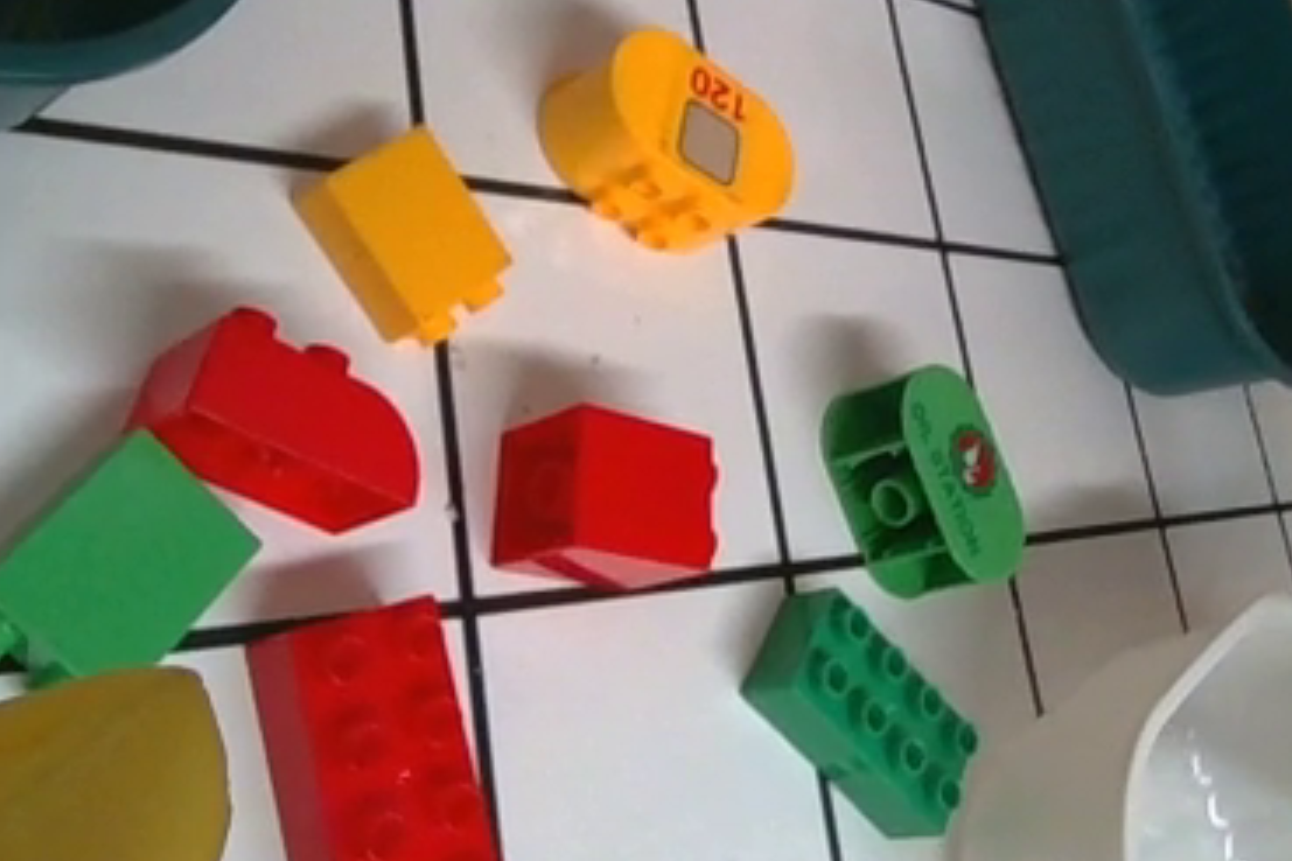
Suppose the planner mirrors the frame horizontally. Which side, left or right, holds the teal tray at 1213,288?
A) left B) right
=> A
Suppose a robot must pull the teal tray at 1213,288, not push it, so it ends up further off-centre in the image. Which side of the teal tray at 1213,288 should the gripper hold, left or right?
A) right B) left
=> A
